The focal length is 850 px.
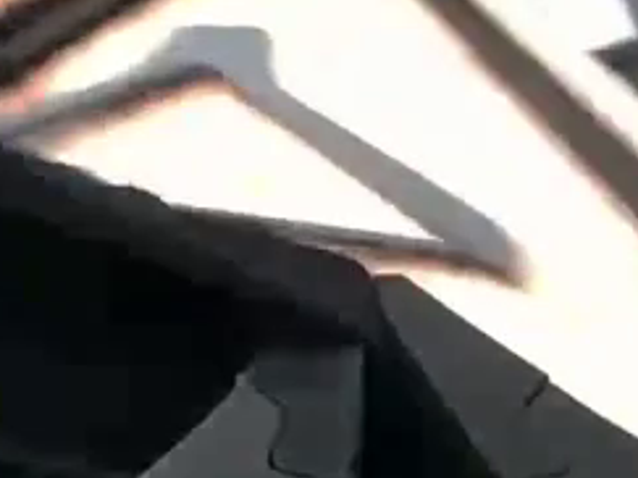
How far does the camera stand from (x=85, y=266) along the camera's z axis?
91 mm

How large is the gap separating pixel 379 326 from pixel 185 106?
45.3cm

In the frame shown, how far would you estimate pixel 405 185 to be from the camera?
0.430m

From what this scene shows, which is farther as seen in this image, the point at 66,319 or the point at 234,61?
the point at 234,61

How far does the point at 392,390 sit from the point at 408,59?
0.414 m

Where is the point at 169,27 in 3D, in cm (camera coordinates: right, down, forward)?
(-10.4, -14.8, 57.7)

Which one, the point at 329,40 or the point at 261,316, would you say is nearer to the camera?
the point at 261,316

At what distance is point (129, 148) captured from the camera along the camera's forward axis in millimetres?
520

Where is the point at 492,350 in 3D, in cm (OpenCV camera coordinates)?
(1.6, 1.0, 8.2)

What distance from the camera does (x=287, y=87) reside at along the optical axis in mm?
504

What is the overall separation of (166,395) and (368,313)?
27 mm

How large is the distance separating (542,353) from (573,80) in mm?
143

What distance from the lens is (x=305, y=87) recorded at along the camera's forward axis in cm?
49.9

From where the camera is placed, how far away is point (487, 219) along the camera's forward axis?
1.326ft

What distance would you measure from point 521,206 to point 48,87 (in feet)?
1.134

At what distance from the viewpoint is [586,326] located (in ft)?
1.194

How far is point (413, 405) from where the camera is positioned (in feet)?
0.281

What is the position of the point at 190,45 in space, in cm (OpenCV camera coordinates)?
(-8.4, -12.6, 54.2)

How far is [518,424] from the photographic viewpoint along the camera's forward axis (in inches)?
2.68

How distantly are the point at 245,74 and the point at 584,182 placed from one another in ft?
0.710

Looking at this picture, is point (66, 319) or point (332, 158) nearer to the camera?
point (66, 319)
